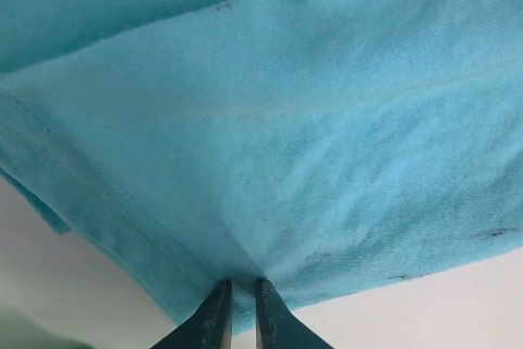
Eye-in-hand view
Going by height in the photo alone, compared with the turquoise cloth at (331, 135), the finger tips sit lower.
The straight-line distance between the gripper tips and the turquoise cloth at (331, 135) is 6 cm.
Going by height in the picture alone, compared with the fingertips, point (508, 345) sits lower.
